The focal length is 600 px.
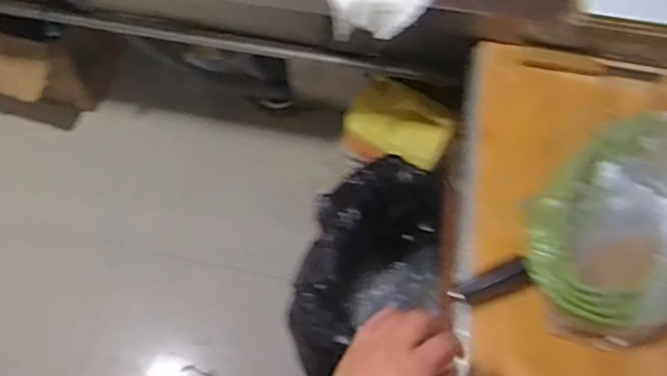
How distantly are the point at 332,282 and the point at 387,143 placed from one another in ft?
1.216

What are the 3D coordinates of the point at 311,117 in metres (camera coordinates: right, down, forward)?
(-0.059, -0.178, 1.501)

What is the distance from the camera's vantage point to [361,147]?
127.8cm

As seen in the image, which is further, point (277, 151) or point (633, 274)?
point (277, 151)

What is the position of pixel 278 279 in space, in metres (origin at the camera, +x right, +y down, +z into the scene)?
(-0.138, 0.221, 1.448)

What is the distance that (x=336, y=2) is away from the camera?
759 millimetres

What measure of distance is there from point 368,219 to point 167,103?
78.5cm

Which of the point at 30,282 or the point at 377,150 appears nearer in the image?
the point at 377,150

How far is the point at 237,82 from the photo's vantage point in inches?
58.82

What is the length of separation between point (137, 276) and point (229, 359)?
300 mm

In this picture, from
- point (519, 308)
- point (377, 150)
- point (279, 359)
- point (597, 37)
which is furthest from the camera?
point (279, 359)

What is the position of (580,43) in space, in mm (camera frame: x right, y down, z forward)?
(301, -180, 782)

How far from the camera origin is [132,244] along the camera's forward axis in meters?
1.454

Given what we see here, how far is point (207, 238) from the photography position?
1481 millimetres

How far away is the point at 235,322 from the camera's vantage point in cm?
143.3

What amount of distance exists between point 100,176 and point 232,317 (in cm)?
50.3

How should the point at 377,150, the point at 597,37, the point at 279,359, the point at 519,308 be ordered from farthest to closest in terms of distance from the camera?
the point at 279,359 > the point at 377,150 > the point at 597,37 > the point at 519,308

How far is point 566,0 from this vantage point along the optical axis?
0.769 m

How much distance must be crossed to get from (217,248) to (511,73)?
899 millimetres

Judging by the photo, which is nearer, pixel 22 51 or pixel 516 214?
pixel 516 214

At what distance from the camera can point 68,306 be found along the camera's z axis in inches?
55.50

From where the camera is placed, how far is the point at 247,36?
39.97 inches

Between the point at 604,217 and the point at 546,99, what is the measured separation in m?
0.188
